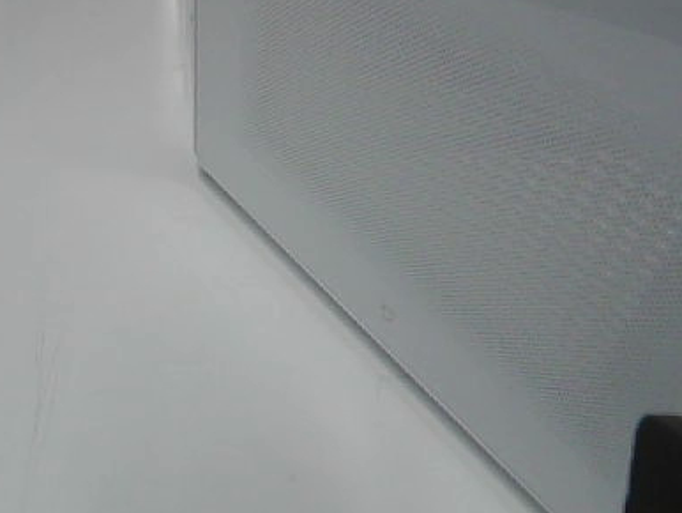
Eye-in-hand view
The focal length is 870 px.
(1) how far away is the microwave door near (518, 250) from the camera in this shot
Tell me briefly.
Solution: Roughly 13.7 inches.
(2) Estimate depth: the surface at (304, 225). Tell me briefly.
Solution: That's 18.6 inches.
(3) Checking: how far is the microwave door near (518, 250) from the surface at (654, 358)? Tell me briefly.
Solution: 2.5 inches or so.
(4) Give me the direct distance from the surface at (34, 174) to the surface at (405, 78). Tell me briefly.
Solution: Around 11.0 inches, point to point.
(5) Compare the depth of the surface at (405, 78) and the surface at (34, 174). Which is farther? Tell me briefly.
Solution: My answer is the surface at (34, 174).
